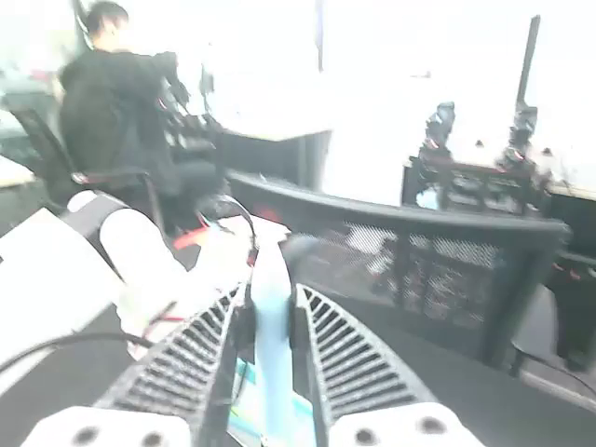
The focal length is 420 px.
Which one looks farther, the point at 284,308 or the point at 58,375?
the point at 58,375

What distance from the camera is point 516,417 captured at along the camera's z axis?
0.447 meters

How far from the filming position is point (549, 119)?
1.593 meters

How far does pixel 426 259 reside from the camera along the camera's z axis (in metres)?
0.565

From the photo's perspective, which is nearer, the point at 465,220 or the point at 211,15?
the point at 465,220

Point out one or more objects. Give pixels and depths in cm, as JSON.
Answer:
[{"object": "pale blue strip", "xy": [271, 354], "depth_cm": 13.3}]

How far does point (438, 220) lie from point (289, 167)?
191.8 centimetres

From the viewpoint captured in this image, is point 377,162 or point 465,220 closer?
point 465,220

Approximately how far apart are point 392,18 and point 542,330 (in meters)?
1.781

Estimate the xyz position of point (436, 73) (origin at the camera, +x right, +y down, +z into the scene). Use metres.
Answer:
(0.650, -0.663, 1.927)

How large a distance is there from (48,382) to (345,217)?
42.1cm

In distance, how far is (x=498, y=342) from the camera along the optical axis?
0.564 metres

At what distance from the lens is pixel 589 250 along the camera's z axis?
1.197m

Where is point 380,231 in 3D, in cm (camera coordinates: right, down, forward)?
(11.9, 1.7, 57.4)

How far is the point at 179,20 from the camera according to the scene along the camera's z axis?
2.830 m

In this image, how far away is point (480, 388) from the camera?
485 millimetres

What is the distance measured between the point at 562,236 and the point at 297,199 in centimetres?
31.5

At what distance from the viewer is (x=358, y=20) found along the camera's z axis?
218.2cm
